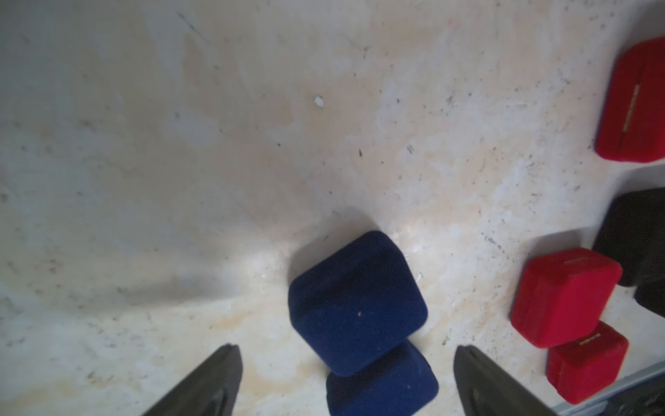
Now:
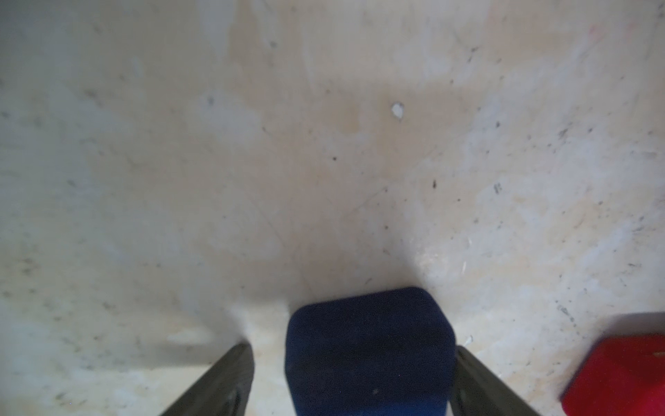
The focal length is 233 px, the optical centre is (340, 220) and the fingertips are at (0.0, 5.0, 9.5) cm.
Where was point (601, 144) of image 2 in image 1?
[481, 103]
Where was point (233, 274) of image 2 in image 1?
[217, 248]
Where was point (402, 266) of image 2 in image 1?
[350, 222]
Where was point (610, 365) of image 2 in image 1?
[534, 278]
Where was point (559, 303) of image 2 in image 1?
[485, 235]
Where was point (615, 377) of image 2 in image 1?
[538, 286]
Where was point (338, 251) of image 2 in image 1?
[296, 217]
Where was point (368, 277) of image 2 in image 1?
[325, 235]
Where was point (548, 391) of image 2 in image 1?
[497, 312]
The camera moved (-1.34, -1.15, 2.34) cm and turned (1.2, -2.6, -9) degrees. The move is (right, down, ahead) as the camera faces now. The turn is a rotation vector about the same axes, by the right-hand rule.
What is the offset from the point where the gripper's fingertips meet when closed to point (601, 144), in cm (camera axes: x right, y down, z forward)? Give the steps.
Match in image 1: (481, 103)
Lens distortion: small
With the camera's turn undone = (481, 103) rotated by (-1.2, 2.6, 9) degrees = (511, 130)
Shift in x = 511 - 601 = -90 px
Pixels from centre = 511 - 340 = 171 px
Depth = (focal length * move right - pixels from centre * move ahead) / shift = (233 * (-1.34) - 171 * 2.34) / (-90) = (-312.22 - 400.14) / (-90) = -712.36 / (-90) = 7.9 cm
Right of the camera = (x - centre x) * depth / focal length = (601 - 340) * 7.9 / 233 = 8.8 cm
Down from the camera = (y - centre y) * depth / focal length = (144 - 220) * 7.9 / 233 = -2.6 cm
From the fingertips = (right, down, depth) - fingertips = (8.8, -2.6, 7.9) - (0.0, 5.0, 9.5) = (8.8, -7.6, -1.6) cm
Between the fingers? no
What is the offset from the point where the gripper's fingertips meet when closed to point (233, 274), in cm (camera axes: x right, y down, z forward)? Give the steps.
Match in image 1: (217, 248)
Lens distortion: small
With the camera's turn undone = (217, 248) rotated by (-1.2, 2.6, 9) degrees = (227, 234)
Shift in y = 234 - 274 = -40 px
Pixels from centre = 234 - 220 = 14 px
Depth = (focal length * move down - pixels from centre * move ahead) / shift = (233 * (-1.15) - 14 * 2.34) / (-40) = (-267.95 - 32.76) / (-40) = -300.71 / (-40) = 7.5 cm
Right of the camera: about -3.5 cm
Down from the camera: about 1.6 cm
From the fingertips = (right, down, depth) - fingertips = (-3.5, 1.6, 7.5) - (0.0, 5.0, 9.5) = (-3.5, -3.4, -2.0) cm
Between the fingers? no
